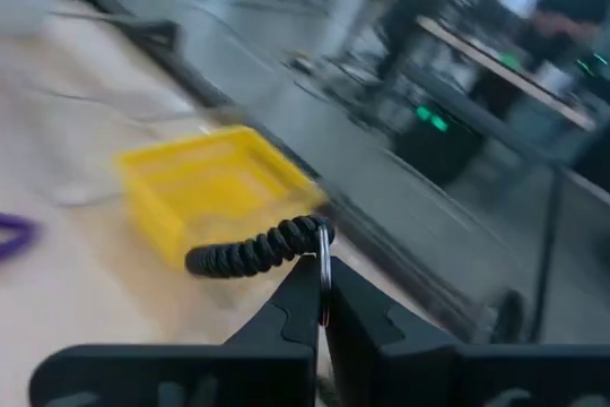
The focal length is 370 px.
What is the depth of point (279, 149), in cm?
43.7
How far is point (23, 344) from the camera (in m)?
0.21
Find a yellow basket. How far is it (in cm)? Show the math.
Position in the image: (216, 188)
Edge pixels: (131, 220), (283, 154)
Span in pixels = √((283 − 131)² + (220 − 154)²) = 166 px
True span ≈ 15.1 cm
Depth = focal length × true span / span in pixels = 370 × 15.1 / 166 = 33.7 cm
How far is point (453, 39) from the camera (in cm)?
249.4
